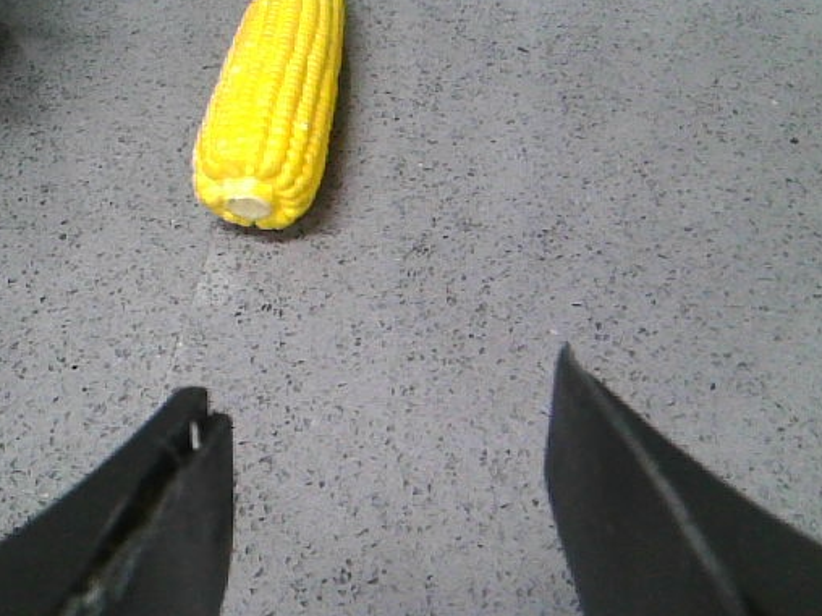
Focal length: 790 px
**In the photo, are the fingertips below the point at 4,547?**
no

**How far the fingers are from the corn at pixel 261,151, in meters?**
approx. 0.194 meters

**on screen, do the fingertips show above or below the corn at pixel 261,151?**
below

